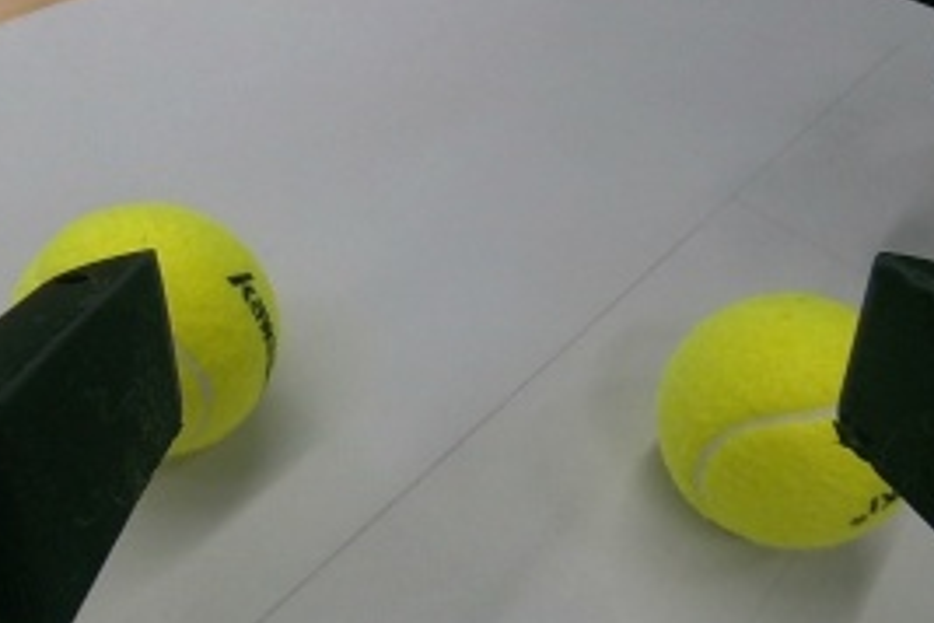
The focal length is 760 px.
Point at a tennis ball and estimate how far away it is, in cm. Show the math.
Location: (764, 467)
Edges: (739, 301), (795, 547)
Span in the image = sqrt((795 - 739)^2 + (547 - 301)^2) = 252 px
Actual span: about 6.3 cm
Depth = focal length * actual span / span in the image = 760 * 6.3 / 252 = 19.0 cm
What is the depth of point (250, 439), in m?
0.22
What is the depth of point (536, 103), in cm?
34.3
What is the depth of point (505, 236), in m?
0.29
